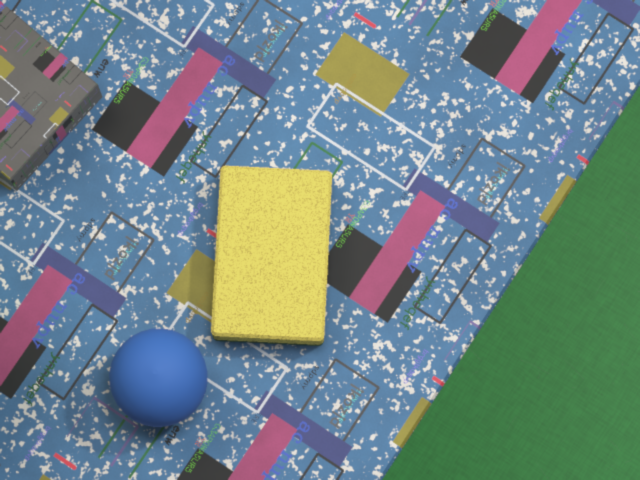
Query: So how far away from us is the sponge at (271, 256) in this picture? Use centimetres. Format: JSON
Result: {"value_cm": 145}
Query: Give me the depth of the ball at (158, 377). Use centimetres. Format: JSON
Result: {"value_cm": 140}
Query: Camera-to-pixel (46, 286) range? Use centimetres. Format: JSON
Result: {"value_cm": 147}
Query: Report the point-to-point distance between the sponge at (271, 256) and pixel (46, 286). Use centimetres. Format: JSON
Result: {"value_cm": 15}
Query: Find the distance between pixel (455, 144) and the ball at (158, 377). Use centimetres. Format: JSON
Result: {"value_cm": 26}
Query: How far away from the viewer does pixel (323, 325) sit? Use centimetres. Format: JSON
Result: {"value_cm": 144}
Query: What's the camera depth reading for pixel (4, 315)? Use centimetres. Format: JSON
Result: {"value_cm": 147}
